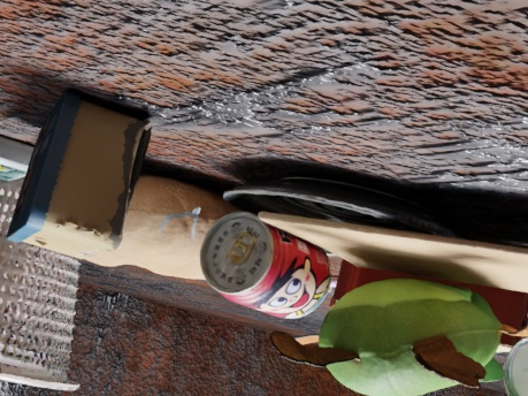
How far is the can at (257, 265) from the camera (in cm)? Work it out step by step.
Edge pixels: (204, 239), (323, 300)
Physical size: about 9.9 cm
Size in pixels = sqrt((323 - 204)^2 + (300 - 239)^2) = 134 px
Focal length: about 1060 px
Depth = focal length * physical size / size in pixels = 1060 * 9.9 / 134 = 78.3 cm
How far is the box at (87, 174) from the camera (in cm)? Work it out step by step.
Edge pixels: (101, 100), (59, 252)
Physical size: about 10.2 cm
Size in pixels = sqrt((101 - 59)^2 + (252 - 100)^2) = 158 px
Depth = focal length * physical size / size in pixels = 1060 * 10.2 / 158 = 68.4 cm
